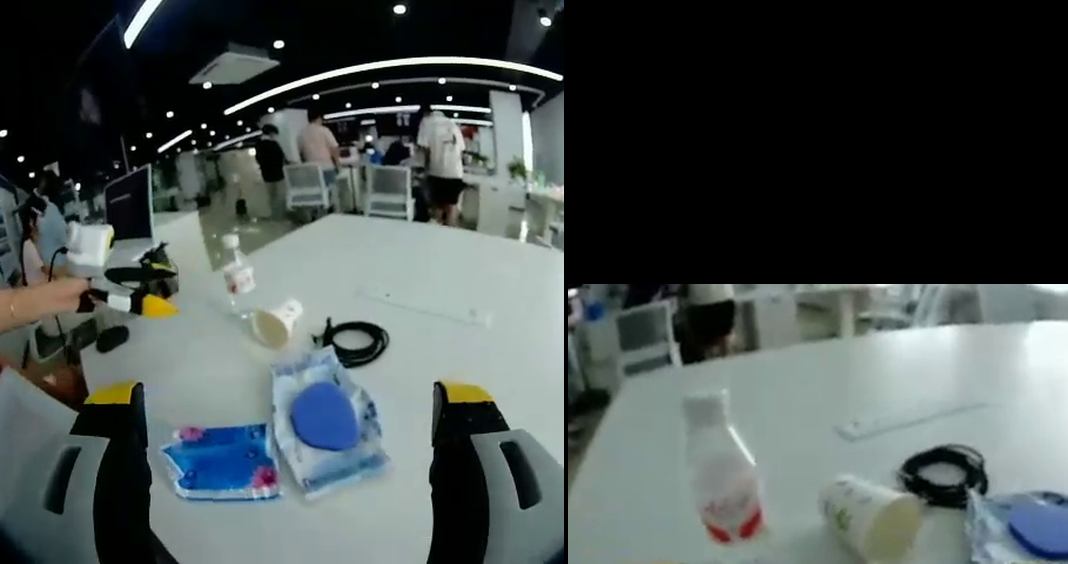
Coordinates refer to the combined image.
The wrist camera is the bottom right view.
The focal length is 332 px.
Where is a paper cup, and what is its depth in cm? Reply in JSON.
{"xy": [871, 519], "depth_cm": 25.7}
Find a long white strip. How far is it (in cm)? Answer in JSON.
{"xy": [908, 419], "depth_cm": 53.0}
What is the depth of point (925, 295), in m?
2.185
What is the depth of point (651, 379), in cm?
81.1
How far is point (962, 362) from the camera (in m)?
0.805
